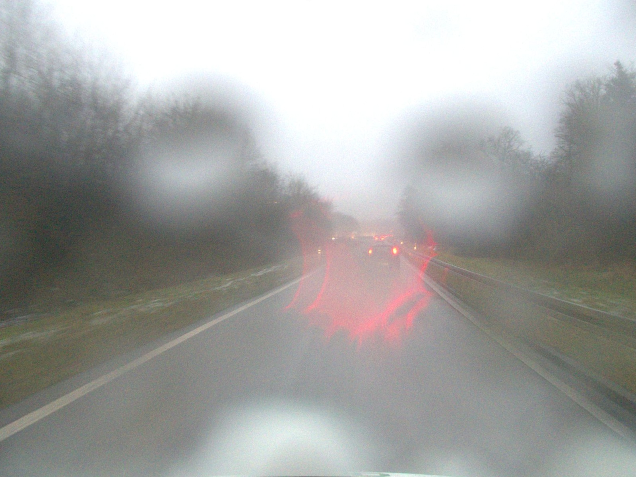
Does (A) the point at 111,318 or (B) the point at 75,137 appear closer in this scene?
(A) the point at 111,318

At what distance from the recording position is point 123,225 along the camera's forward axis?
26446mm

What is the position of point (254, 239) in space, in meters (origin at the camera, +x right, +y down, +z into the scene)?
(-4.88, 0.11, 49.39)

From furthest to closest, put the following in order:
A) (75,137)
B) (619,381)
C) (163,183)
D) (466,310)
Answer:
(163,183) > (75,137) > (466,310) > (619,381)

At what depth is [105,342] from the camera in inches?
388

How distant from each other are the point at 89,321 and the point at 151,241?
55.6 feet

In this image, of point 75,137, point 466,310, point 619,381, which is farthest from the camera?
point 75,137

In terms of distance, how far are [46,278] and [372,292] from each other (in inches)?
584

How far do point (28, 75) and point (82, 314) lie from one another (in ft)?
19.6

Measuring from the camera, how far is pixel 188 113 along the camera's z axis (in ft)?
115

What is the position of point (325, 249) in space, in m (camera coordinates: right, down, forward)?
(0.53, 0.77, 45.57)

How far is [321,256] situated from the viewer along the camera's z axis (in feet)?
150

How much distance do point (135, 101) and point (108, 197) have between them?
19.0 feet

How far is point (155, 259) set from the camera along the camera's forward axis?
1176 inches

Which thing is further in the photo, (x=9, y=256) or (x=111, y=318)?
(x=9, y=256)

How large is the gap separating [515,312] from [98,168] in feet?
53.2

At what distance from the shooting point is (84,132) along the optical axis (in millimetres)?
21711

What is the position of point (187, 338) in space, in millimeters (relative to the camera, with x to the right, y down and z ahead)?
(-2134, 1551, 10471)

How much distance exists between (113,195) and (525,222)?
3803 cm

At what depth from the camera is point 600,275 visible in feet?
102

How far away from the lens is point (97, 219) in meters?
23.9

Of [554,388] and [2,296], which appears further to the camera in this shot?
[2,296]

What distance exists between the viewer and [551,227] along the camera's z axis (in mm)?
47657
